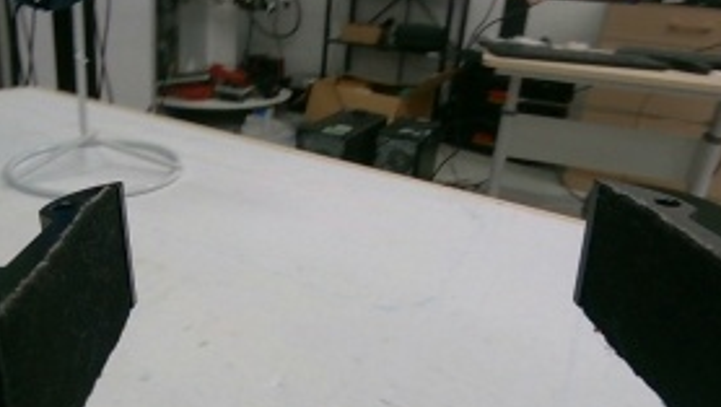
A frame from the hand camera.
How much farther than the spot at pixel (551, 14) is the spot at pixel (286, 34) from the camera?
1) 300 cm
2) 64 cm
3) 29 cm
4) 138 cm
2)

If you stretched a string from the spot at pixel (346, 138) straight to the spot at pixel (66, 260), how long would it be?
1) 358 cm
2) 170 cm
2)

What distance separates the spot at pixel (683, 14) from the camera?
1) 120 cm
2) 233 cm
2)

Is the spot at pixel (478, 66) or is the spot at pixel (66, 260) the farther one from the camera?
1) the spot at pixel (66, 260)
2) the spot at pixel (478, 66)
2)

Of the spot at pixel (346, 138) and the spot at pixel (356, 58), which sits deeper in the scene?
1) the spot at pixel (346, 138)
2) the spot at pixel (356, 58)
2)

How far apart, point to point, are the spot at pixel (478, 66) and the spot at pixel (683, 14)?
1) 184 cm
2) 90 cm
2)

